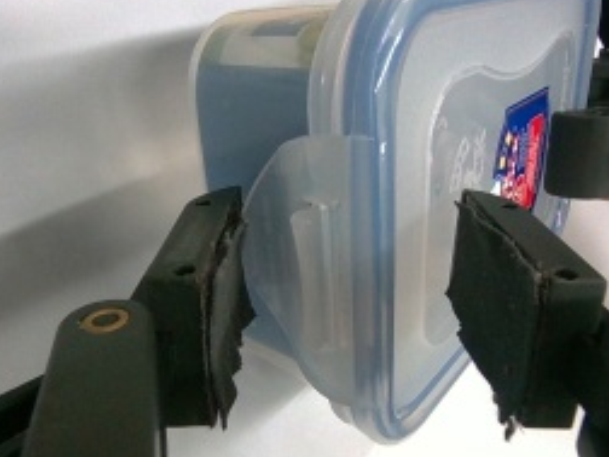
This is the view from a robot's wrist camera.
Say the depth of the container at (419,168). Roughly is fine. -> Measured from the camera, the container at (419,168) is 0.09 metres away.
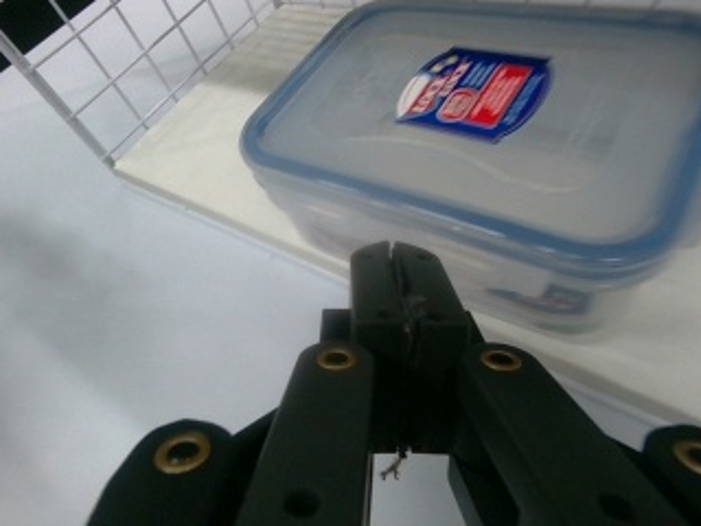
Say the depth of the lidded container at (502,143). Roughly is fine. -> Measured from the camera, the lidded container at (502,143) is 0.13 metres away.
